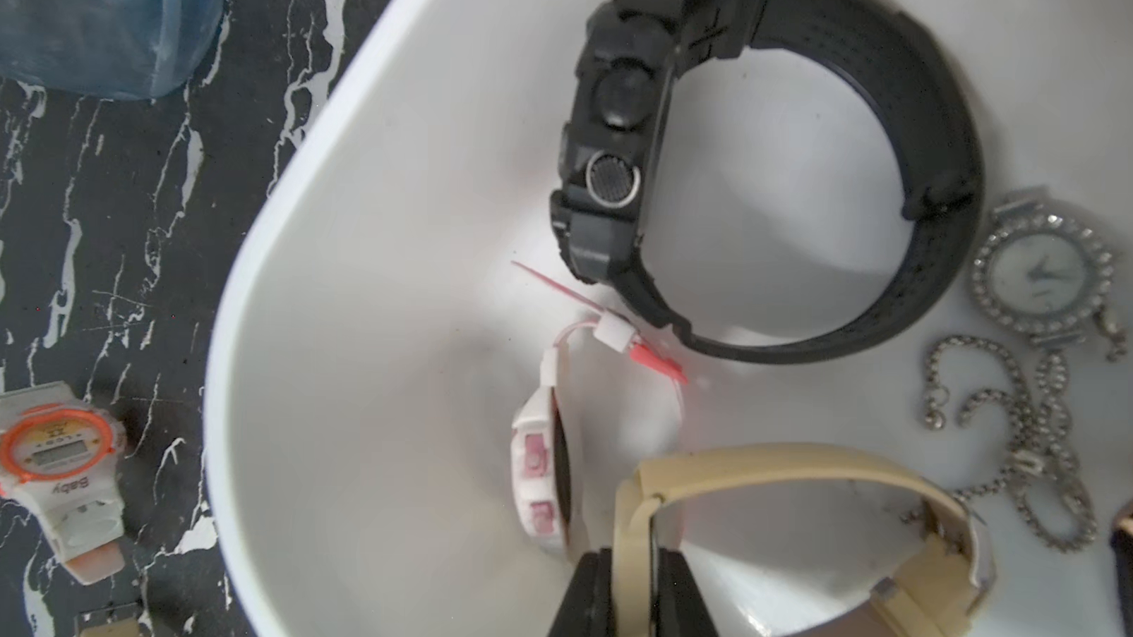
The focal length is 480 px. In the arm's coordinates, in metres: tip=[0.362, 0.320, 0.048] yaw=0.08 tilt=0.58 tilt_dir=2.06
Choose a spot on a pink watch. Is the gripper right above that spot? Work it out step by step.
Pink watch: at (538, 463)
Going straight down, the gripper lands at: (639, 574)
Offset right in the picture ~ -0.021 m
Offset up in the picture ~ 0.020 m
Picture right, in the arm's axes = (cos(yaw), sin(yaw)) = (cos(0.08), sin(0.08)) = (0.997, 0.080)
Picture up, in the arm's axes = (-sin(yaw), cos(yaw)) = (-0.080, 0.997)
Move = offset right * picture right + offset up * picture up = -0.021 * (0.997, 0.080) + 0.020 * (-0.080, 0.997) = (-0.023, 0.018) m
New position = tip + move = (0.362, 0.320) + (-0.023, 0.018) = (0.339, 0.338) m
Distance to move = sqrt((-0.023)**2 + 0.018**2) = 0.029 m
Lined up (within 0.02 m)? 0.029 >= 0.02, so no
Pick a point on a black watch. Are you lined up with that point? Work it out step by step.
Black watch: at (930, 118)
Going straight down, the gripper lands at: (639, 574)
Offset right in the picture ~ 0.059 m
Offset up in the picture ~ 0.088 m
Picture right, in the arm's axes = (cos(yaw), sin(yaw)) = (cos(0.08), sin(0.08)) = (0.997, 0.080)
Picture up, in the arm's axes = (-sin(yaw), cos(yaw)) = (-0.080, 0.997)
Move = offset right * picture right + offset up * picture up = 0.059 * (0.997, 0.080) + 0.088 * (-0.080, 0.997) = (0.052, 0.092) m
New position = tip + move = (0.362, 0.320) + (0.052, 0.092) = (0.414, 0.412) m
Distance to move = sqrt(0.052**2 + 0.092**2) = 0.106 m
Lined up (within 0.02 m)? 0.106 >= 0.02, so no
